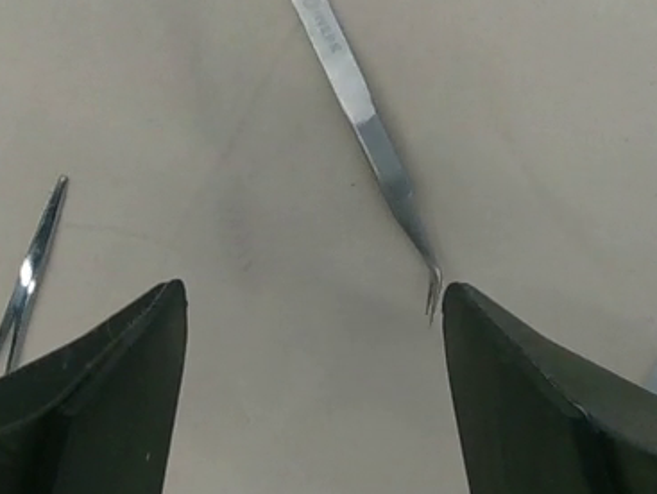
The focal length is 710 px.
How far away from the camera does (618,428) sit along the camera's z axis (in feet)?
0.241

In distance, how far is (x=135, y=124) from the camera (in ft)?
0.675

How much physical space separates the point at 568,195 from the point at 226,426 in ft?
0.416

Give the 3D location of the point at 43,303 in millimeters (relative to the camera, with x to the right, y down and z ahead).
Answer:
(-88, 17, 218)

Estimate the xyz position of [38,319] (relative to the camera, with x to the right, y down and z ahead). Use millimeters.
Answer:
(-91, 23, 219)

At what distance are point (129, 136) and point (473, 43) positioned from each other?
0.340 ft

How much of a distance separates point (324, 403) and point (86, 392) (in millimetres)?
143

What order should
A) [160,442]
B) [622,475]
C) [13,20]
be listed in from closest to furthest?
[622,475] → [160,442] → [13,20]

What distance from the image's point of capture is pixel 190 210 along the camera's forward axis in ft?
0.692

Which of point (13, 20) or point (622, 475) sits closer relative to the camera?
point (622, 475)

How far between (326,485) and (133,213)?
0.105 metres

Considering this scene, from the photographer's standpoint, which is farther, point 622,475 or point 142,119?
point 142,119

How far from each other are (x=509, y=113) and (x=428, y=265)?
0.050 metres

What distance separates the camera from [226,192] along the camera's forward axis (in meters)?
0.209

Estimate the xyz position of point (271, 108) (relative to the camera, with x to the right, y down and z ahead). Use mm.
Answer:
(-17, -41, 204)

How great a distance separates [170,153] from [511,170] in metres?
0.100

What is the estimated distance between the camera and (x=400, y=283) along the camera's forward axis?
0.214 meters

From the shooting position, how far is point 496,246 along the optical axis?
0.693 ft

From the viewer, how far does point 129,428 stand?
4.06 inches

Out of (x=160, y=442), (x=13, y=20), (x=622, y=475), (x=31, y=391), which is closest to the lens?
(x=622, y=475)

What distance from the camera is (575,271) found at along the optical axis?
8.36 inches

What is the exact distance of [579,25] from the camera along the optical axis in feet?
0.647

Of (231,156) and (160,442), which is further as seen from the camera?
(231,156)
